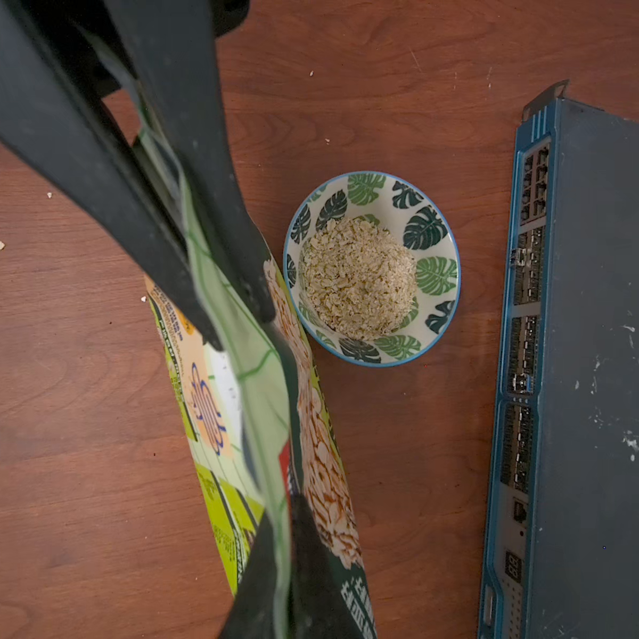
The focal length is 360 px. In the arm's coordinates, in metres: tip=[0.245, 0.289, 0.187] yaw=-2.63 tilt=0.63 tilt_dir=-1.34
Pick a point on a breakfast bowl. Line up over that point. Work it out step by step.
Breakfast bowl: pixel (433, 232)
Where the gripper would land: (244, 421)
Gap right in the picture: about 0.127 m
Gap up in the picture: about 0.126 m
Picture right, in the arm's axes = (cos(yaw), sin(yaw)) = (cos(-2.63), sin(-2.63)) = (-0.872, -0.490)
Picture up, in the arm's axes = (-sin(yaw), cos(yaw)) = (0.490, -0.872)
Move = gap right * picture right + gap up * picture up = 0.127 * (-0.872, -0.490) + 0.126 * (0.490, -0.872) = (-0.049, -0.172) m
Target = tip + move = (0.245, 0.289) + (-0.049, -0.172) = (0.196, 0.117) m
Length of the move = sqrt((-0.049)^2 + (-0.172)^2) = 0.179 m
Lined up to begin with (within 0.02 m)? 0.179 >= 0.02, so no
